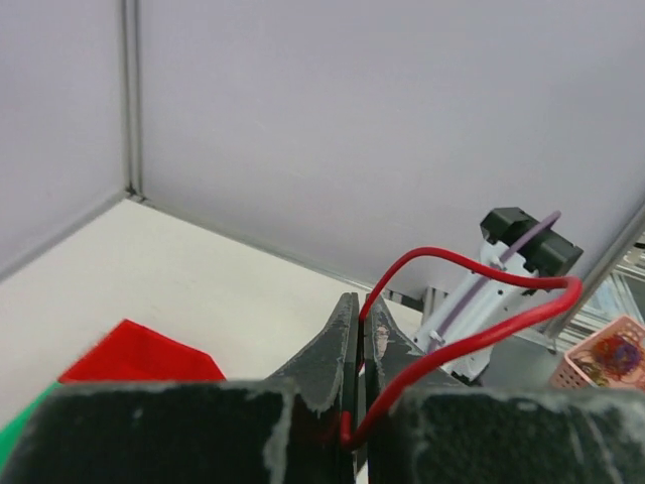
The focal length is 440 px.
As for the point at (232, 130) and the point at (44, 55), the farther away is the point at (232, 130).
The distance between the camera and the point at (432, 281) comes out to 98 centimetres.
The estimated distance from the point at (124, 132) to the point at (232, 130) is 24 centimetres.
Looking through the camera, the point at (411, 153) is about 83 centimetres away.
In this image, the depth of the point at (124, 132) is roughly 97 centimetres.
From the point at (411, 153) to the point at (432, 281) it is 31 centimetres.
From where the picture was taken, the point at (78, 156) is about 87 centimetres away.
